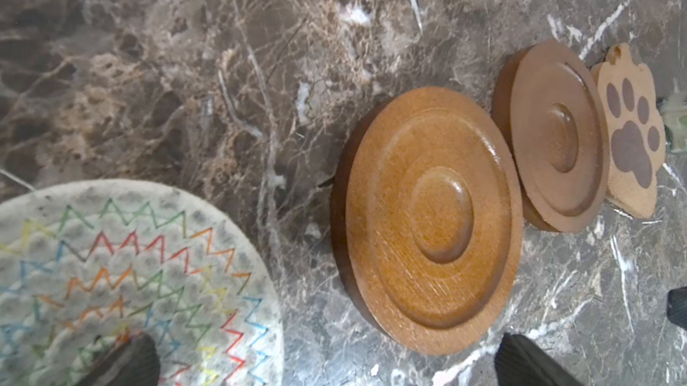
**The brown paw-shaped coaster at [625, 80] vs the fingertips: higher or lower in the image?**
Higher.

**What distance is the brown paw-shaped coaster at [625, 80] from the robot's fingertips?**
Approximately 0.307 m.

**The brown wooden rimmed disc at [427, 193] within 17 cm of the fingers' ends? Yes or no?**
Yes.

